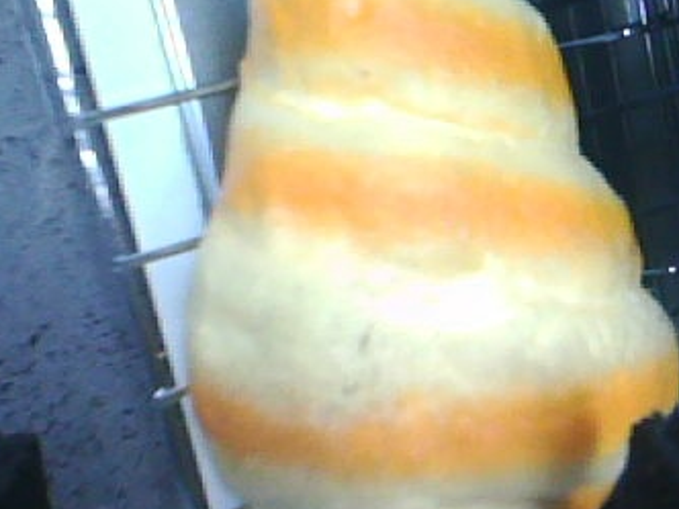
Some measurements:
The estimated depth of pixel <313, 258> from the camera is 13.5 cm.
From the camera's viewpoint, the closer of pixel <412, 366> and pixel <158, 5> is pixel <412, 366>.
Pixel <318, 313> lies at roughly 13.4 cm from the camera.
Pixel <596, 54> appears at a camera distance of 27.8 cm.
